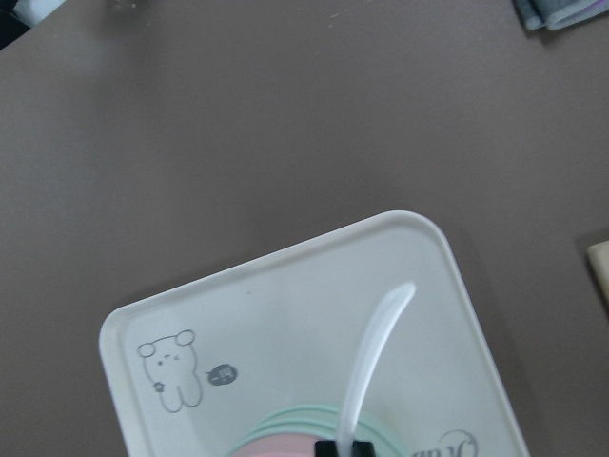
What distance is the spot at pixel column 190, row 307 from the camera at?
About 36.5 cm.

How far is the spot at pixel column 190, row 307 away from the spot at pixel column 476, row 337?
My estimate is 22.1 cm.

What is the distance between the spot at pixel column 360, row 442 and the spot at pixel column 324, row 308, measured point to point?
16.0 cm

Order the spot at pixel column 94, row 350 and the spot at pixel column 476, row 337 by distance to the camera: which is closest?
The spot at pixel column 476, row 337 is closer.

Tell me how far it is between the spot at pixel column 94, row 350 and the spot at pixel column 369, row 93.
32.6 cm or so.

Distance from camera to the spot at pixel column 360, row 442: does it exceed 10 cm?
yes

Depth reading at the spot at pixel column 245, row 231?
It's roughly 35.2 cm from the lens.

